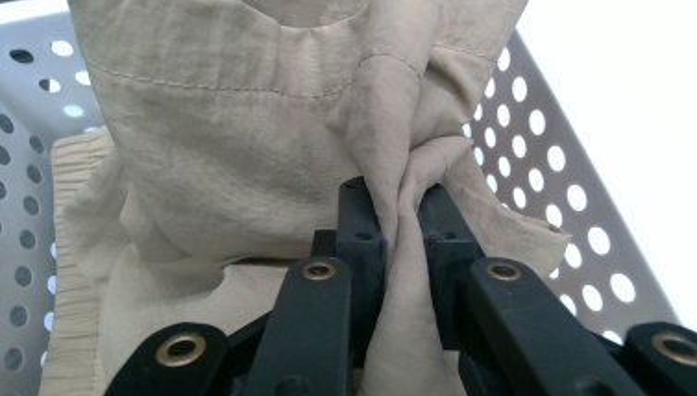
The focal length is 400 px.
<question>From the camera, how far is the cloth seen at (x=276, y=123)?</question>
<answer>Around 10.1 centimeters</answer>
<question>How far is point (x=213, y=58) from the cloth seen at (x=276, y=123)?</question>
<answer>Around 2.0 centimeters</answer>
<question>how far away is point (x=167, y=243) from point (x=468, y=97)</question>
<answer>Around 9.5 centimeters</answer>
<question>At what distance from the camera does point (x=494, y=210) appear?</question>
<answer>Around 11.2 centimeters</answer>
